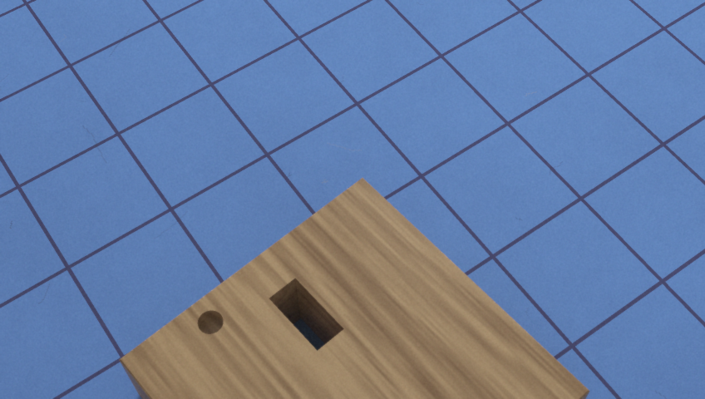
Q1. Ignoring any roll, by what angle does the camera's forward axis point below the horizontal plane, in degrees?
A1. 58°.

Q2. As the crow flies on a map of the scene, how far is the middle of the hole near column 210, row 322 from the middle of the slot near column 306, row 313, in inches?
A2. 1.2 in.

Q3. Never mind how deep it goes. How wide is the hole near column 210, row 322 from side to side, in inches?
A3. 0.3 in.

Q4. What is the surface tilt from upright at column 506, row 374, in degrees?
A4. 90°.

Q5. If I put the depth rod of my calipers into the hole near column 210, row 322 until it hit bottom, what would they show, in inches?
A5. 0.2 in.

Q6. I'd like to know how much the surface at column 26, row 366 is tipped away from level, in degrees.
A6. 0°.

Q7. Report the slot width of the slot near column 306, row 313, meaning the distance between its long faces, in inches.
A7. 0.5 in.

